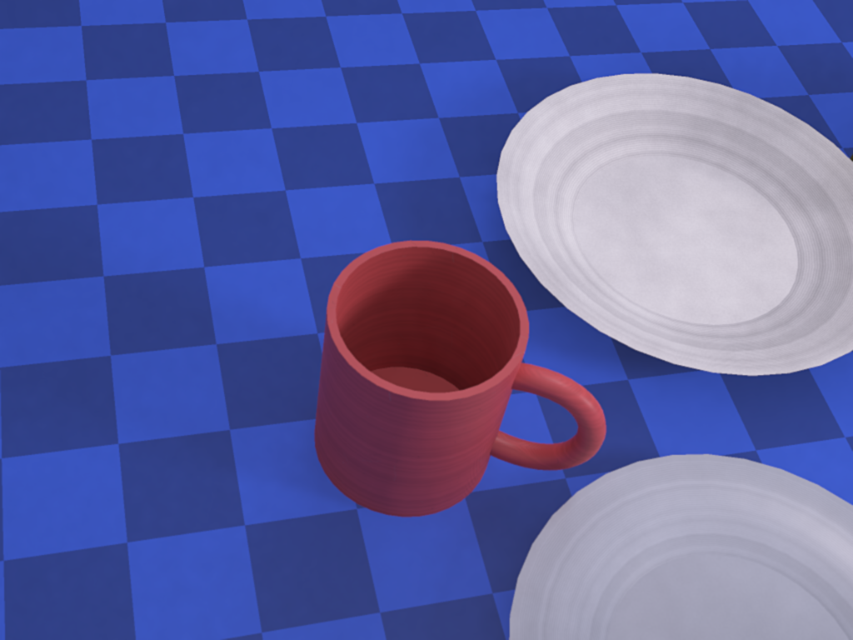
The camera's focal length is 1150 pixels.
<question>From where this photo was taken, how far away is the plate at [686, 222] (centimeters)? Round it. Format: JSON</question>
<answer>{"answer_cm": 54}</answer>
<question>From where this photo was taken, how far away is the mug at [431, 346] (centimeters)? Round it. Format: JSON</question>
<answer>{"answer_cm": 46}</answer>
<question>From where this photo was taken, how far away is point [824, 191] (centimeters)? Round it. Format: JSON</question>
<answer>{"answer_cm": 55}</answer>
<question>From where this photo was taken, how far away is point [502, 483] (centimeters)? Round it. Format: JSON</question>
<answer>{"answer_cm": 45}</answer>
